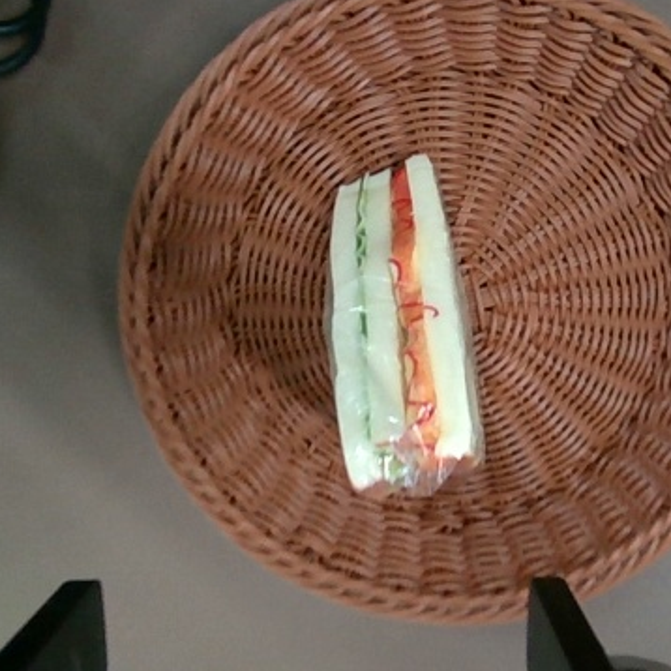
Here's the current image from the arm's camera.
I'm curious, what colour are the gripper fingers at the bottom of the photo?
The gripper fingers are black.
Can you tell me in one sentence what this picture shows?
A wrapped sandwich lies in a round wicker basket on a grey surface, with dark gripper fingers visible at the bottom edge.
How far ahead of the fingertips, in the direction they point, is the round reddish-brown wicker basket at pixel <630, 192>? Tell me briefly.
Approx. 0.20 m.
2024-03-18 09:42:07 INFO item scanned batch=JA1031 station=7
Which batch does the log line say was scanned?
Batch JA1031
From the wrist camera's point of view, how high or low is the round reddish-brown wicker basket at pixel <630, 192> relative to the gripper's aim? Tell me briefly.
Looks like 0.10 m up.
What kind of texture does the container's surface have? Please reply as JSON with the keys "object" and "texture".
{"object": "basket", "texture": "woven"}
